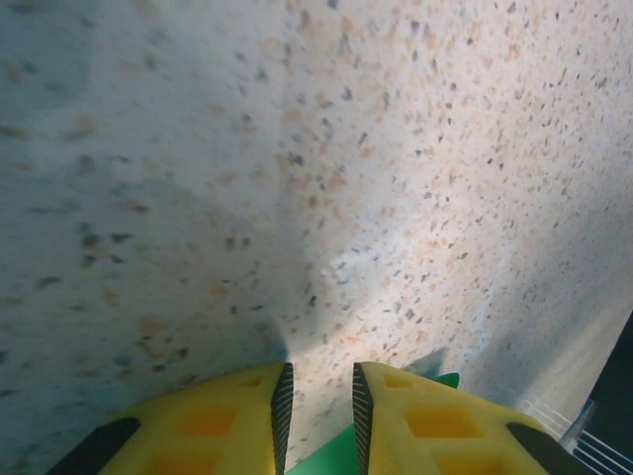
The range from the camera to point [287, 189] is 7.3 cm.
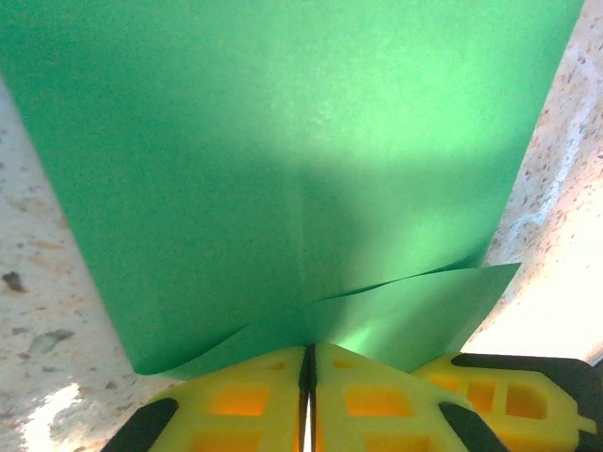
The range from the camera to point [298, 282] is 7.7 cm.
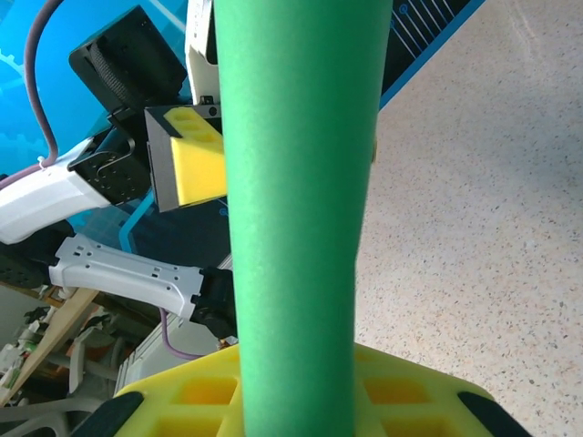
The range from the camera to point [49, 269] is 45.6 cm.
